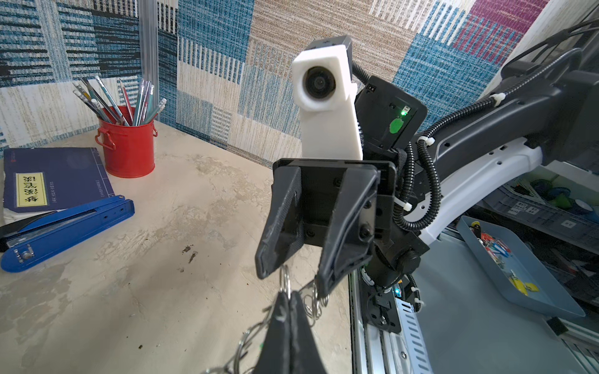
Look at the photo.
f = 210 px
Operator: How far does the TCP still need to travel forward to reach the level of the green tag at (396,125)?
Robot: 0.143 m.
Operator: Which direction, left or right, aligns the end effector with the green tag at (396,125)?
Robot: Right.
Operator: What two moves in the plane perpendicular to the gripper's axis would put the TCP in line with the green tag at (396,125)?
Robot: 0.109 m right and 0.041 m up.
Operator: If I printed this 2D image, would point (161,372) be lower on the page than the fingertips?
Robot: Yes.
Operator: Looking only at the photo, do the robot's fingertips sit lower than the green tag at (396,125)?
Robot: Yes.
